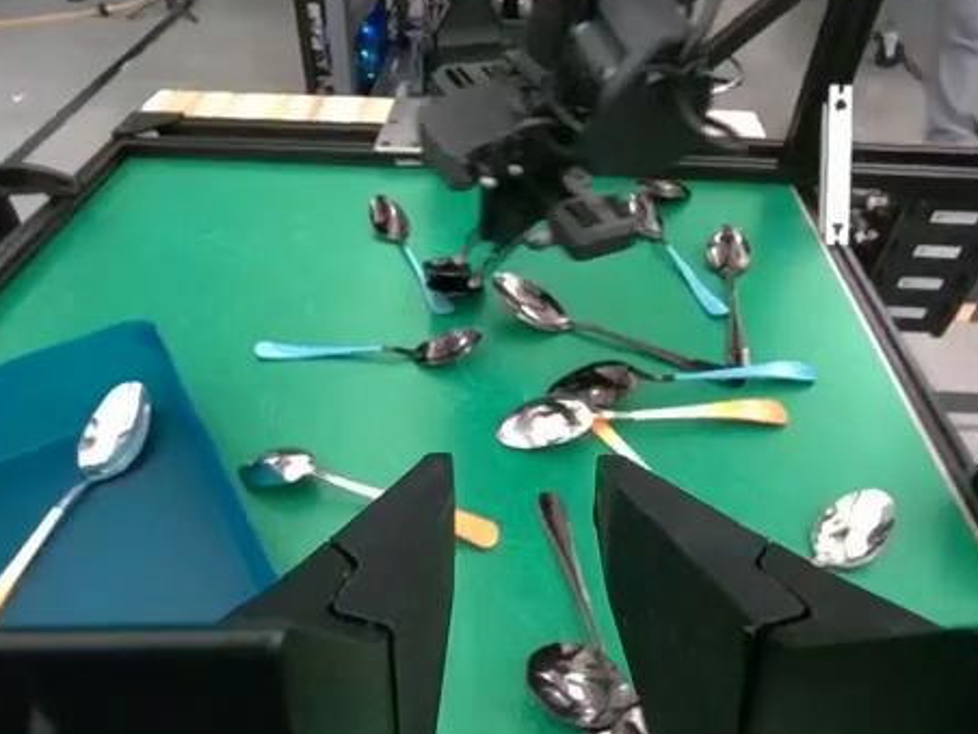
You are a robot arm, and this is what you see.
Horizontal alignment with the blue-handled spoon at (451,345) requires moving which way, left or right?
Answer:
left
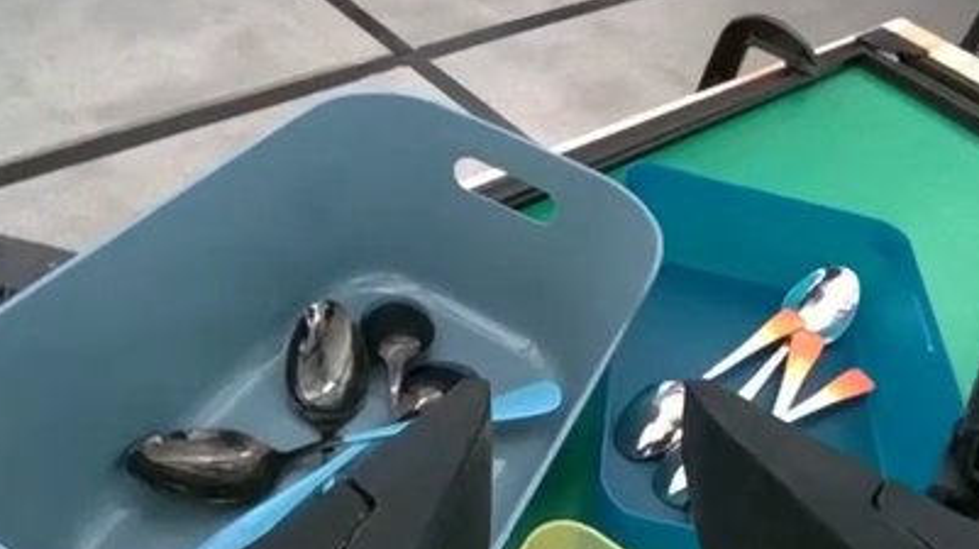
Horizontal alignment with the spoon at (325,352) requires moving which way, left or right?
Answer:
left
